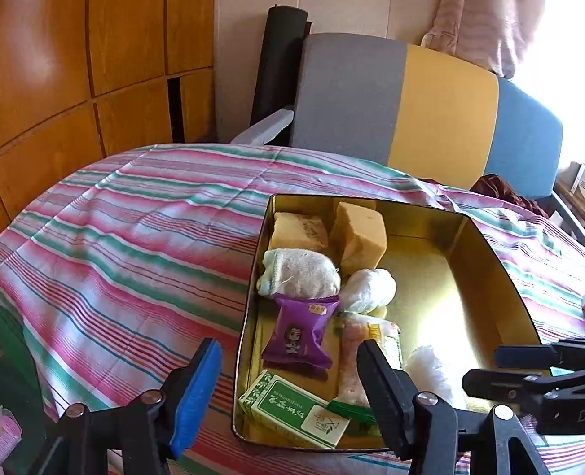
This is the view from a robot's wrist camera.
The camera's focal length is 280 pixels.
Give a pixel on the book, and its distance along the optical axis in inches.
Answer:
This photo doesn't show any book.
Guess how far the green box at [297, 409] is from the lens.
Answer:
6.0 inches
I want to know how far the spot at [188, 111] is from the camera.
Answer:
42.2 inches
